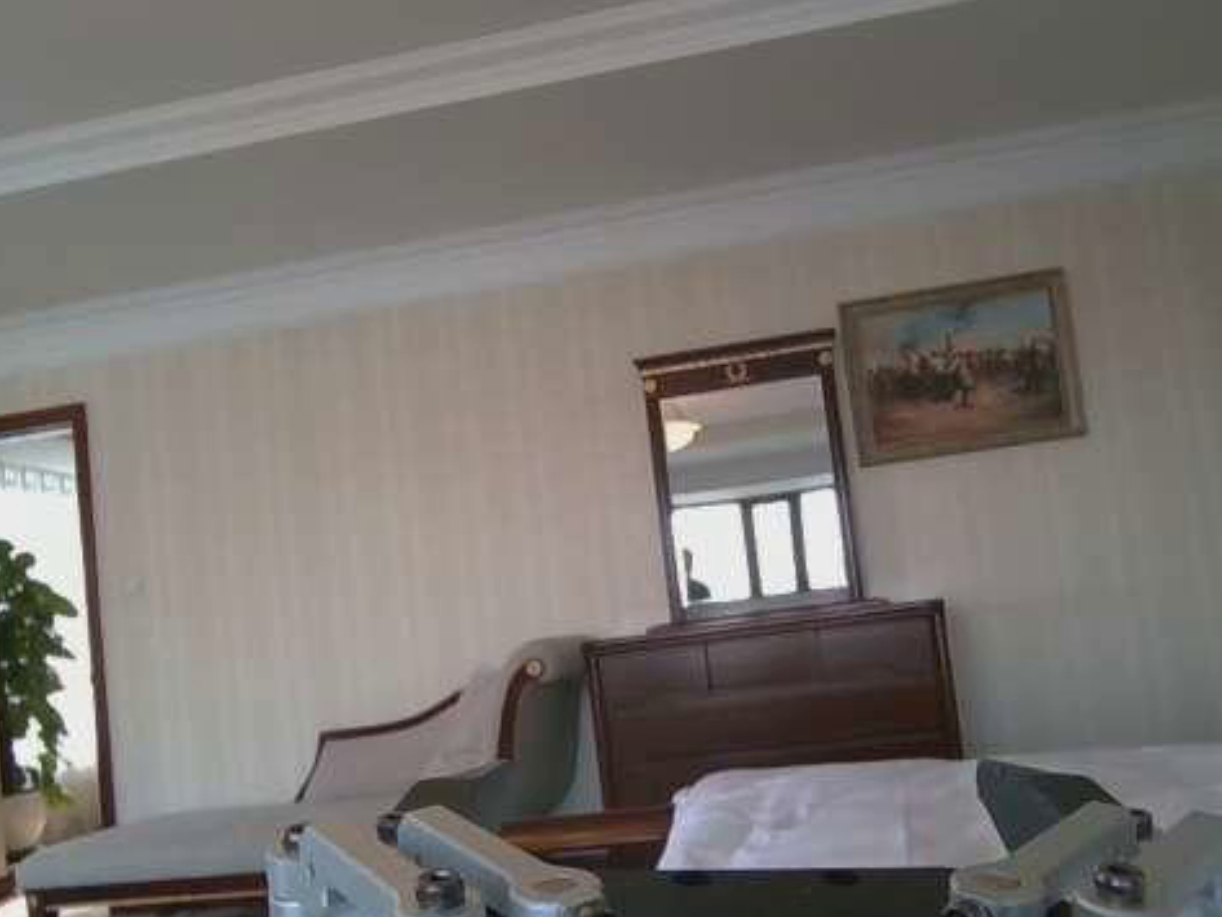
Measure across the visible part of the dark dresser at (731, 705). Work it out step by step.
Real size ≈ 111.7 cm
Opposite edges: (594, 724), (950, 676)
Size in the image = √((950 − 594)² + (724 − 676)²) = 359 px
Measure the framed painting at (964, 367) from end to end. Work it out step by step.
Real size ≈ 77.4 cm
Opposite edges: (850, 385), (1073, 351)
Size in the image = √((1073 − 850)² + (385 − 351)²) = 226 px
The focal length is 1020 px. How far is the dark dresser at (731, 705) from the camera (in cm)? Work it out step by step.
Depth = focal length × real size ÷ size in the image = 1020 × 111.7 ÷ 359 = 317.4 cm
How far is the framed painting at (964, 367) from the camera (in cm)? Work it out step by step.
Depth = focal length × real size ÷ size in the image = 1020 × 77.4 ÷ 226 = 349.3 cm
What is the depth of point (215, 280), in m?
3.943
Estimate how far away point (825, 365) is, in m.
3.607
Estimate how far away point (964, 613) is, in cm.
354.4
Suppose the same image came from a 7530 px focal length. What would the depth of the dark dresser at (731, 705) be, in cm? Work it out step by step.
Depth = focal length × real size ÷ size in the image = 7530 × 111.7 ÷ 359 = 2342.9 cm
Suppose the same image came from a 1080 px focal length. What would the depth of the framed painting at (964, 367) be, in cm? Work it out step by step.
Depth = focal length × real size ÷ size in the image = 1080 × 77.4 ÷ 226 = 369.9 cm
